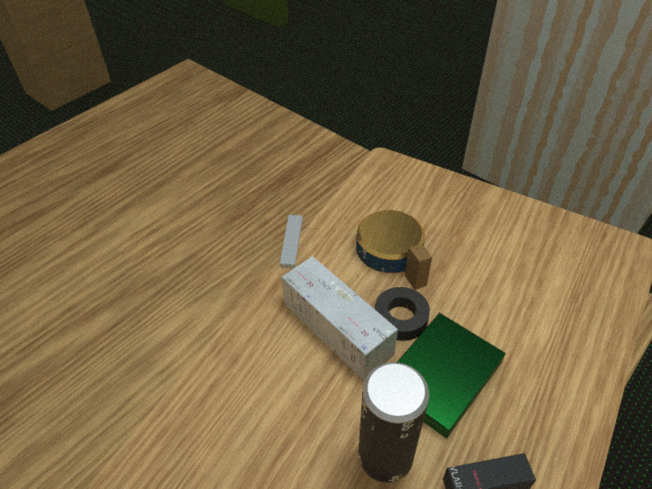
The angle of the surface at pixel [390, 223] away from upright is 90 deg.
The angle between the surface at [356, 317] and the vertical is 90 deg.
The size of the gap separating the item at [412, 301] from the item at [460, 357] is 0.4 cm.
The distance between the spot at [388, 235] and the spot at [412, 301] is 9.2 cm.
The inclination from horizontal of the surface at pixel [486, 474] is 0 deg.
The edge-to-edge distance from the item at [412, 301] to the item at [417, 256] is 1.4 cm.
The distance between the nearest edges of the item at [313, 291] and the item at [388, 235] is 6.5 cm.
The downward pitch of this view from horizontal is 47 deg.
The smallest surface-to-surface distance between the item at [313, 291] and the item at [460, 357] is 1.2 cm.
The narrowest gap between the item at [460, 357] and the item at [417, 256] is 5.0 cm.
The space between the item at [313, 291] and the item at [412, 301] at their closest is 1.1 cm.
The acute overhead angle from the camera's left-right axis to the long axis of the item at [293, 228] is 85 deg.
